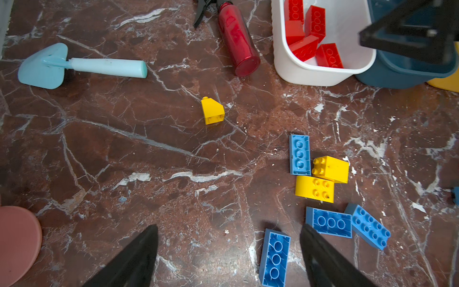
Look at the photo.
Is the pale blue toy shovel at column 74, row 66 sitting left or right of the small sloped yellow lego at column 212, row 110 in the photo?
left
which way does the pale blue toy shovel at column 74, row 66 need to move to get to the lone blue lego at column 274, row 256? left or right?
right
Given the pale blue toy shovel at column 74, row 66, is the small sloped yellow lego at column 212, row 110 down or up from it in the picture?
down
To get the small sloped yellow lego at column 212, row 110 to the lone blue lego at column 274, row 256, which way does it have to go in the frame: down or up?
down
